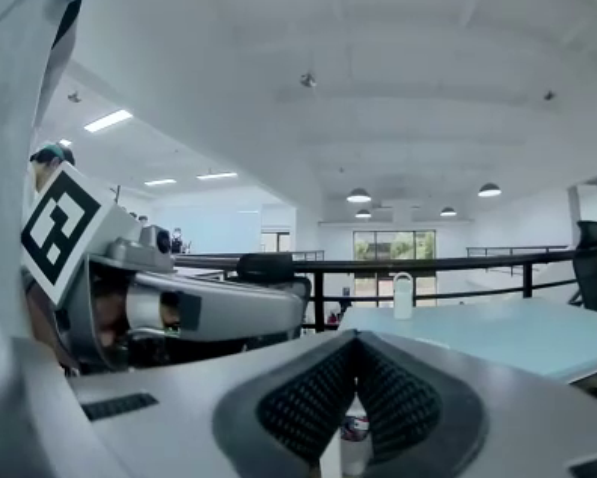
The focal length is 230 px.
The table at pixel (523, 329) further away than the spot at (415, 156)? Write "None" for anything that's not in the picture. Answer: no
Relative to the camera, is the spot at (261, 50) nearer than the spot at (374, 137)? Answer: yes
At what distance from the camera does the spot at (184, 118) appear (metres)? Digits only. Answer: 2.10
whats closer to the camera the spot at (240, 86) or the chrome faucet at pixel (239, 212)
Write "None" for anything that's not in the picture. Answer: None
